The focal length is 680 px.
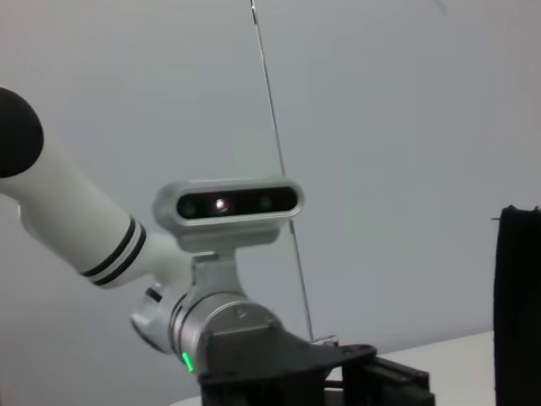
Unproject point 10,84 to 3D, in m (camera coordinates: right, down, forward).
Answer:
(-0.311, -0.142, 0.823)

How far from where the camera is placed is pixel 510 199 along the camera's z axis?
2.895 feet

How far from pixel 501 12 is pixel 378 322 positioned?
42.9cm

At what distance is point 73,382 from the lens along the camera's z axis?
2.765ft

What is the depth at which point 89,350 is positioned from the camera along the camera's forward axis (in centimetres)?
84.4

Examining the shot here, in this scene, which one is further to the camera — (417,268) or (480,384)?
(417,268)

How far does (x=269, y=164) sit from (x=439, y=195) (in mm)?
222

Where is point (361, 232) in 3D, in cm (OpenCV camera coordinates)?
(11.6, 3.7, 86.5)

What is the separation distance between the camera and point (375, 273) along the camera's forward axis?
86.8 cm

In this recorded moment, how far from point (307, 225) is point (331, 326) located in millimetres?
132

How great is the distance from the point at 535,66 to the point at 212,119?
1.396ft

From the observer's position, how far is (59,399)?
0.842m

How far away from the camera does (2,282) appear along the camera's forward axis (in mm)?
836

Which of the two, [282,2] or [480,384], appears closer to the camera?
[480,384]

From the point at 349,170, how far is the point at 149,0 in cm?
32.5

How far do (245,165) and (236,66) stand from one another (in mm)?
124

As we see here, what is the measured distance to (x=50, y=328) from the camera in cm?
84.0

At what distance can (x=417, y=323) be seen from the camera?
87.5 centimetres

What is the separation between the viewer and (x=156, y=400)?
0.852 metres

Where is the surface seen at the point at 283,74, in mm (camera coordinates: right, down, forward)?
(17, -161, 851)
